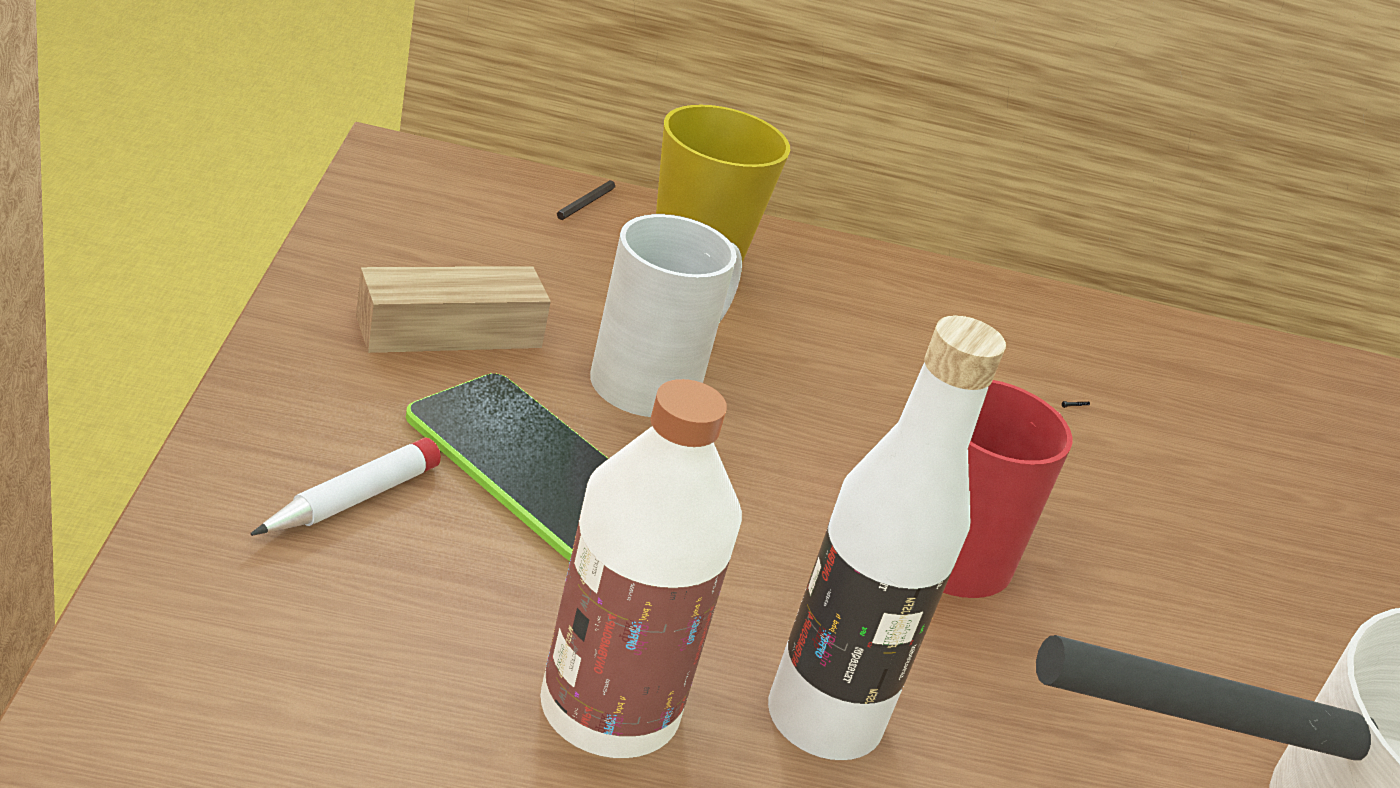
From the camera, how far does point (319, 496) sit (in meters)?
0.789

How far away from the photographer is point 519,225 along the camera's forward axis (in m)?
1.092

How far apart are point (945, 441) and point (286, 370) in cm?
42.8

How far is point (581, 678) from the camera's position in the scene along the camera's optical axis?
2.269ft

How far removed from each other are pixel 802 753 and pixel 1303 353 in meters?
0.655

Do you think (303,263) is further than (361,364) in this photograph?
Yes

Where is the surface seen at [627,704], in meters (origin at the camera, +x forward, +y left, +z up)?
(0.692, 0.033, -0.141)

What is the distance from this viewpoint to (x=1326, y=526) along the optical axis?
1004 mm

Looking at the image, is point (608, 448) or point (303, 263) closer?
point (608, 448)

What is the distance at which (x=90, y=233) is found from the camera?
232.8 cm

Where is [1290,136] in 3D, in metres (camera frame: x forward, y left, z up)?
(1.402, -0.543, 0.237)

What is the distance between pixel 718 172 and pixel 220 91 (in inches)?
79.96

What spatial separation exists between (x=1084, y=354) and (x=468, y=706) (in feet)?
1.925

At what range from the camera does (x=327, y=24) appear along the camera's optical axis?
3118 mm

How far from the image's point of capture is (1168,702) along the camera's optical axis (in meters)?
0.668

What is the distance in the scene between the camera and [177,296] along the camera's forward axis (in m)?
2.246

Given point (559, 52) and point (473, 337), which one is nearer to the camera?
point (473, 337)

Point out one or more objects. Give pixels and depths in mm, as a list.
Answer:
- mug [662,308]: 893 mm
- bottle [886,556]: 669 mm
